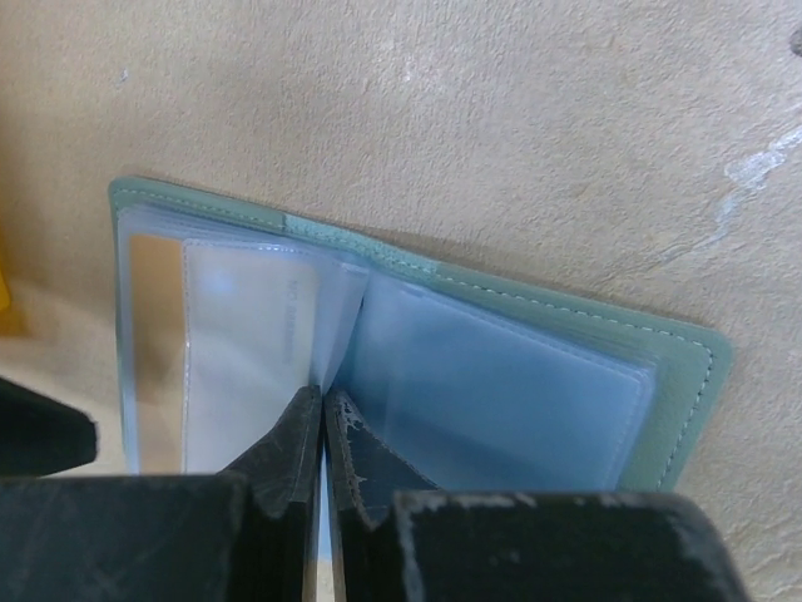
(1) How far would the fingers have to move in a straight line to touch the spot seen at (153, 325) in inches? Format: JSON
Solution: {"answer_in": 2.4}
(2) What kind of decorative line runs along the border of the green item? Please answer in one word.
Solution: Stitching
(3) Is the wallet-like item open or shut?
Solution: It is open.
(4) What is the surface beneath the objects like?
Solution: It is a rough, beige surface resembling stone or concrete, with some pale marks.
